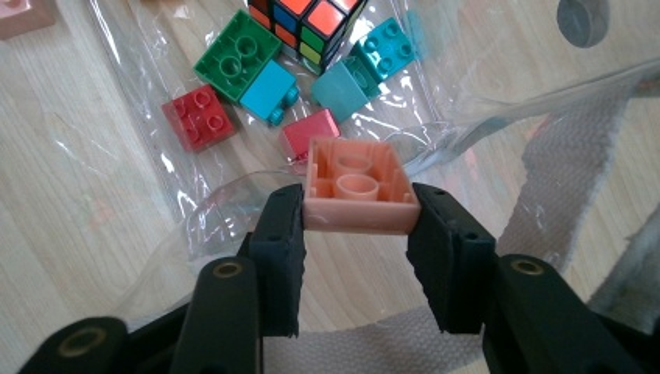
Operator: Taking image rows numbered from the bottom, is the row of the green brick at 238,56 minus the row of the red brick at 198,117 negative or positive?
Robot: positive
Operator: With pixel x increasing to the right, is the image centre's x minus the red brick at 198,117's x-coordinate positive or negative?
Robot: positive
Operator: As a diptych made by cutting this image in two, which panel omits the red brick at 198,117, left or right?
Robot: right
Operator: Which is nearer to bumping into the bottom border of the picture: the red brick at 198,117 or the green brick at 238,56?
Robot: the red brick
